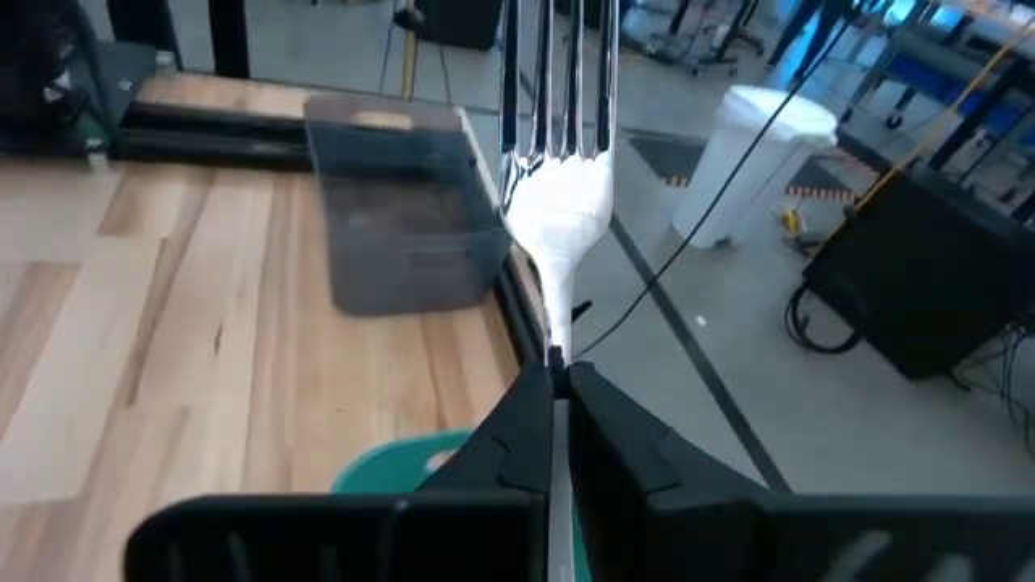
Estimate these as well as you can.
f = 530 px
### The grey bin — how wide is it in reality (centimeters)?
I'd put it at 14.6 centimetres.

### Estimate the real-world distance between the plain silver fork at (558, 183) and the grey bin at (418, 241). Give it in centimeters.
roughly 24.6 centimetres

